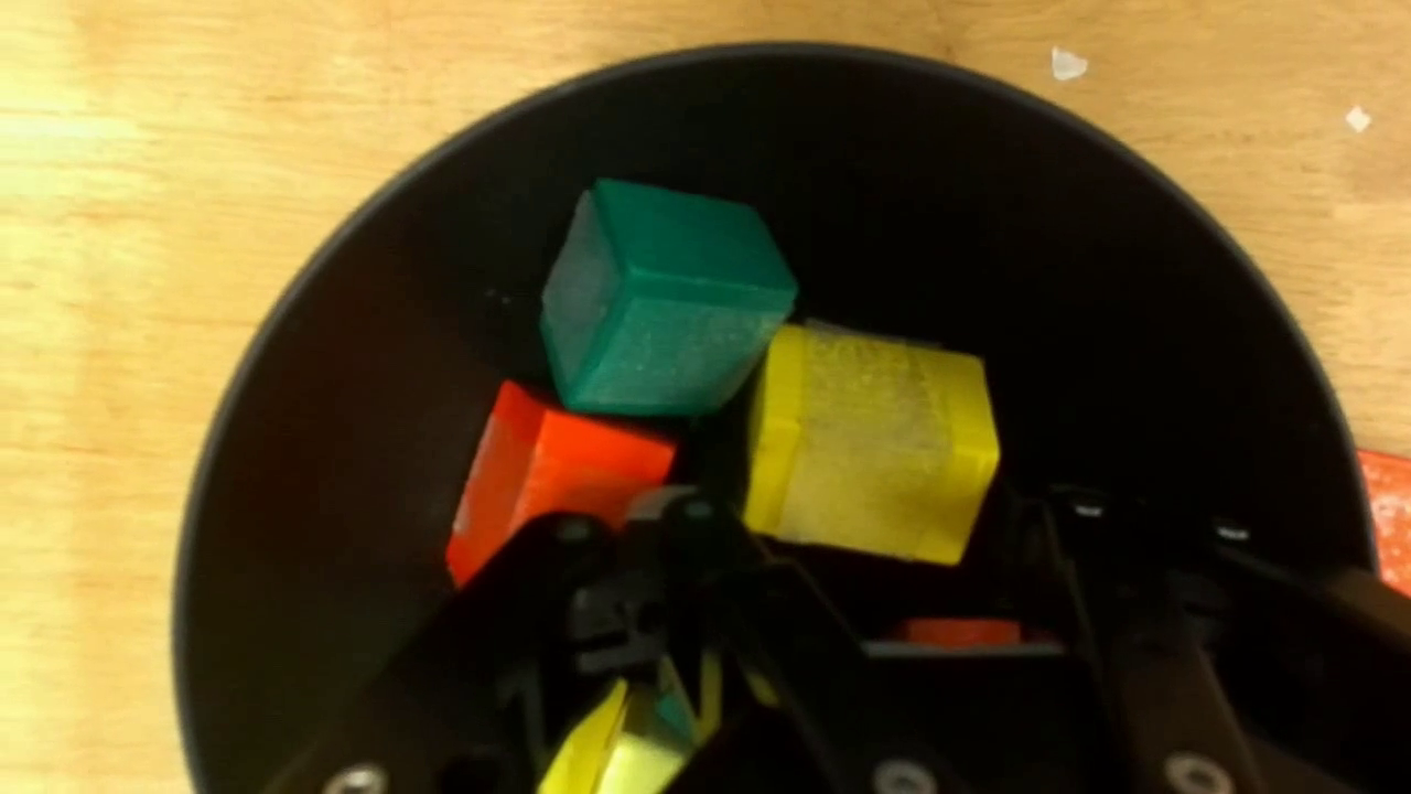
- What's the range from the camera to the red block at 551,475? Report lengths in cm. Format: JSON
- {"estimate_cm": 13.6}
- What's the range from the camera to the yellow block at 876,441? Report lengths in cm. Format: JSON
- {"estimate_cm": 13.6}
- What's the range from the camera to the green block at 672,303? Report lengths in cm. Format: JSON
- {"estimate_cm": 12.5}
